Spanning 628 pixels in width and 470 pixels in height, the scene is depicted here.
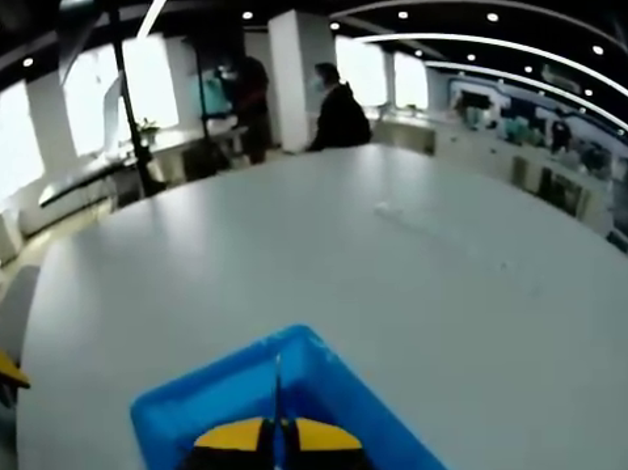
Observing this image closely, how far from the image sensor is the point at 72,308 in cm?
25.1

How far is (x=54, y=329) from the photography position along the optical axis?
214 millimetres

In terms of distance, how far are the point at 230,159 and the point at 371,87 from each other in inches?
144.75

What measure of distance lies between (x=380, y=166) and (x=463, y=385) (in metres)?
0.66

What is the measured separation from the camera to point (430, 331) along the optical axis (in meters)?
0.23

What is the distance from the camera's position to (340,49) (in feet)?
13.11

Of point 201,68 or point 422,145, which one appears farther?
point 422,145

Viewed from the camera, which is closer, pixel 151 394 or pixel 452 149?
pixel 151 394

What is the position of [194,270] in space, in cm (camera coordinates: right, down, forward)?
(-14.9, 4.2, 32.3)

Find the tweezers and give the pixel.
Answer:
(275, 401)

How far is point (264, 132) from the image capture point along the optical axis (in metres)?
2.38

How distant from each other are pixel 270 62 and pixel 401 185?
4323 mm

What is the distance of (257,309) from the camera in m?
0.26

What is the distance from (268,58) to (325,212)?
446.3cm

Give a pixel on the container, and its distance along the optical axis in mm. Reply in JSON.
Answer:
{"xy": [209, 401], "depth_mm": 142}

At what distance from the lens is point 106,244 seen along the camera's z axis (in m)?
0.41

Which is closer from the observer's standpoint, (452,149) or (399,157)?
(399,157)

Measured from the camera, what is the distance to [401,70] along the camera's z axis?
15.744 feet

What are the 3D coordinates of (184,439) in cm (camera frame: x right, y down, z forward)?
(-8.3, 13.2, 13.0)
